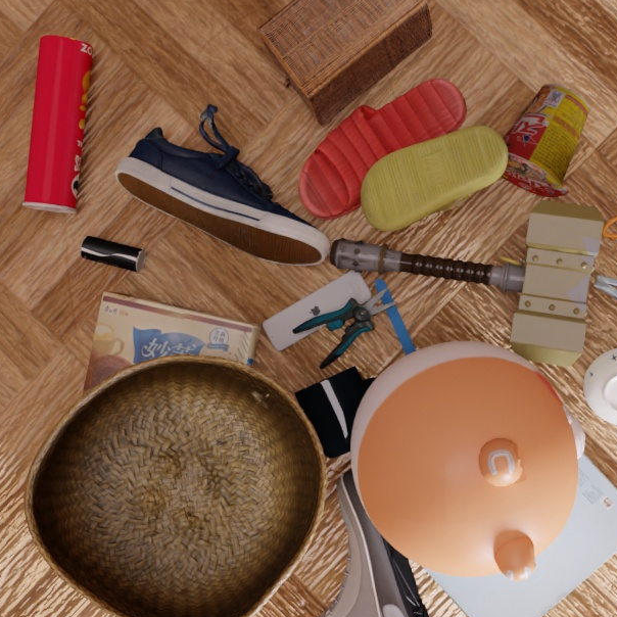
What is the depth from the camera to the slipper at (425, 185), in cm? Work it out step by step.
Edge pixels: (361, 208), (505, 143)
Actual size parallel to the image plane ≈ 19.3 cm
Size in the image = sqrt((505 - 361)^2 + (208 - 143)^2) = 158 px
Focal length ≈ 940 px
Distance from the camera = focal length * actual size / size in the image = 940 * 19.3 / 158 = 114.8 cm
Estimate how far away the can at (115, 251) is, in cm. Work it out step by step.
Edge pixels: (80, 245), (142, 261)
Actual size parallel to the image plane ≈ 8.5 cm
Size in the image = sqrt((142 - 80)^2 + (261 - 245)^2) = 64 px
Distance from the camera = focal length * actual size / size in the image = 940 * 8.5 / 64 = 124.8 cm
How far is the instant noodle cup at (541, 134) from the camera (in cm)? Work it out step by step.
Edge pixels: (558, 85), (529, 192)
Actual size parallel to the image plane ≈ 13.5 cm
Size in the image = sqrt((558 - 529)^2 + (192 - 85)^2) = 111 px
Distance from the camera = focal length * actual size / size in the image = 940 * 13.5 / 111 = 114.3 cm
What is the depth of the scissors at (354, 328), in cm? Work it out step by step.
Edge pixels: (293, 332), (393, 303)
Actual size parallel to the image plane ≈ 13.3 cm
Size in the image = sqrt((393 - 293)^2 + (332 - 303)^2) = 104 px
Distance from the camera = focal length * actual size / size in the image = 940 * 13.3 / 104 = 120.2 cm
